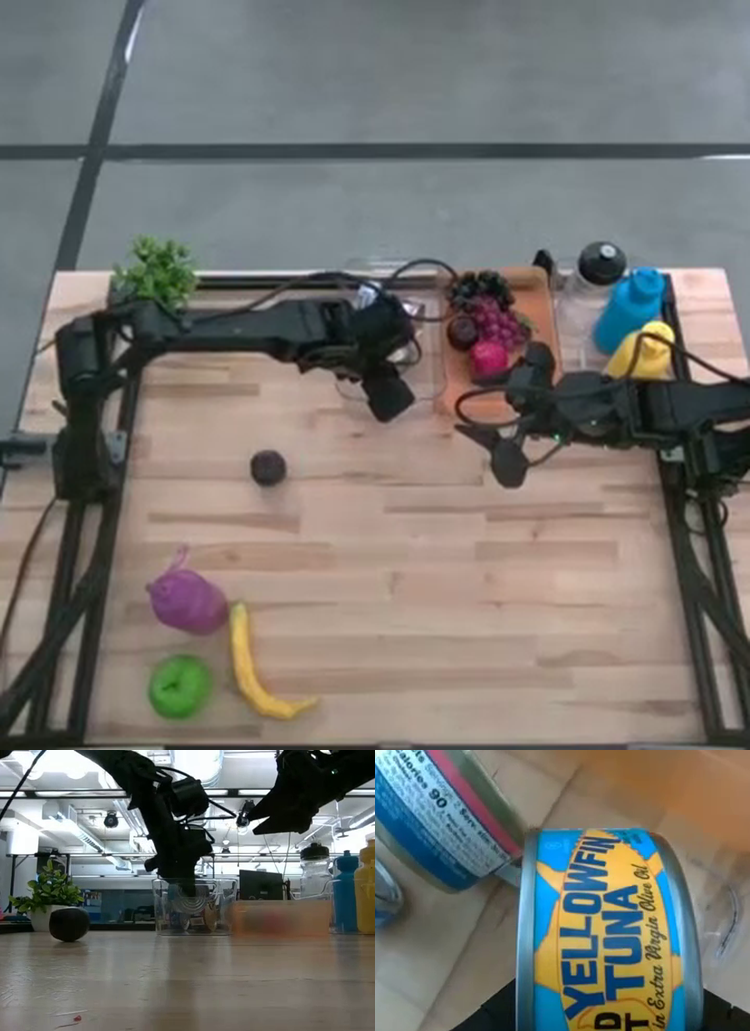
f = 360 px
[INFO] the yellow-and-blue tuna can @ column 606, row 975 depth estimate (m): 0.064
[INFO] nearer item, the spot at pixel column 474, row 984 vs the spot at pixel column 563, row 1003: spot at pixel column 563, row 1003
[INFO] the spot at pixel column 559, row 1024 depth (from camera) (m): 0.062
[INFO] depth reading for the spot at pixel column 384, row 936 (m): 0.196
[INFO] measured distance the spot at pixel column 459, row 771 to the yellow-and-blue tuna can @ column 606, row 975 (m): 0.090
